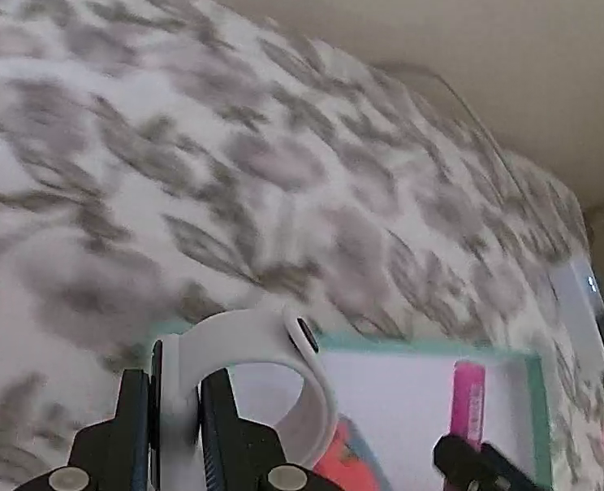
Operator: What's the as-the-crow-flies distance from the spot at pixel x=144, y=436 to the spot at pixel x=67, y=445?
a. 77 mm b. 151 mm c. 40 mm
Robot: b
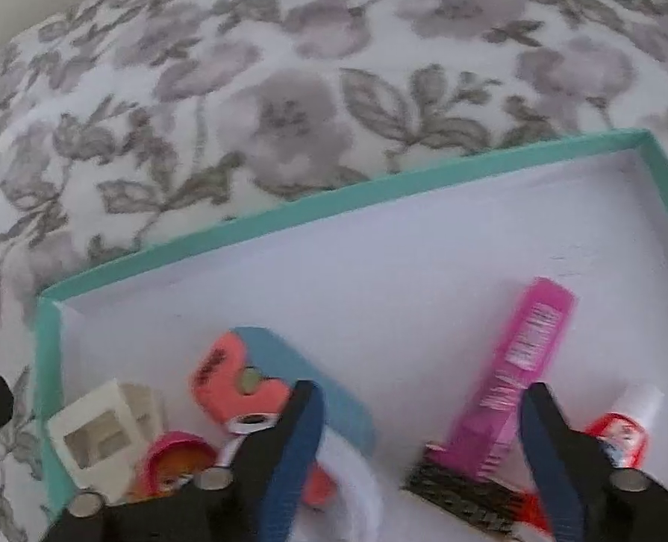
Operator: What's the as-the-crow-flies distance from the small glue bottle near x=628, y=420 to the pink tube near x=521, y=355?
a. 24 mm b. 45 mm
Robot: b
